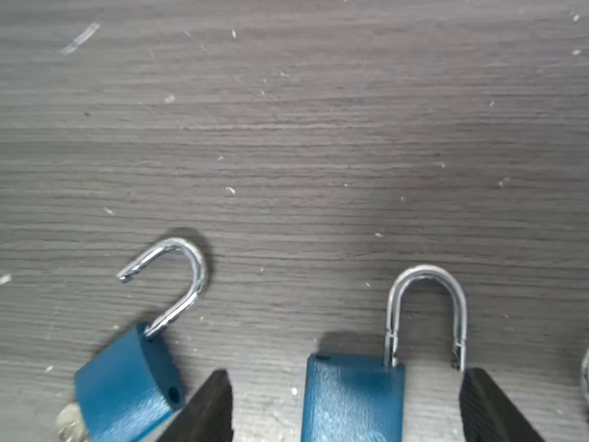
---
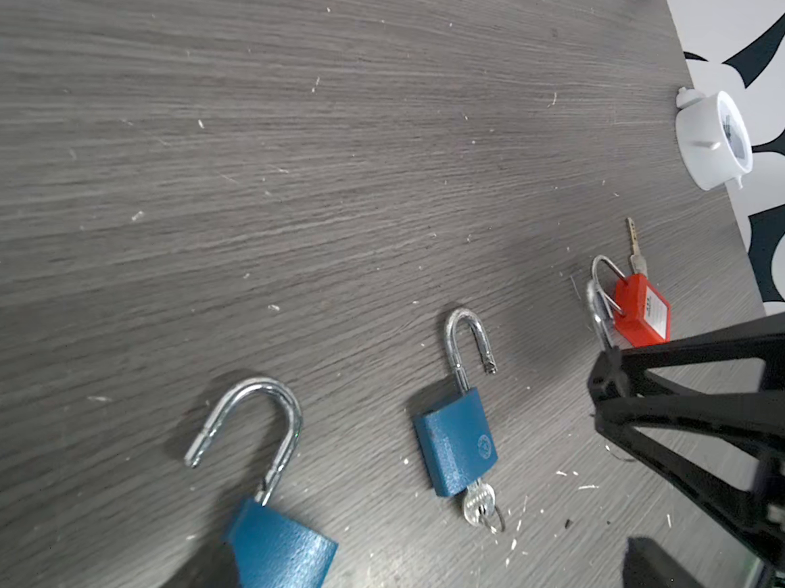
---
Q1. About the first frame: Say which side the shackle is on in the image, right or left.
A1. Right.

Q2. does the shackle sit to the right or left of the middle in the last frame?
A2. Left.

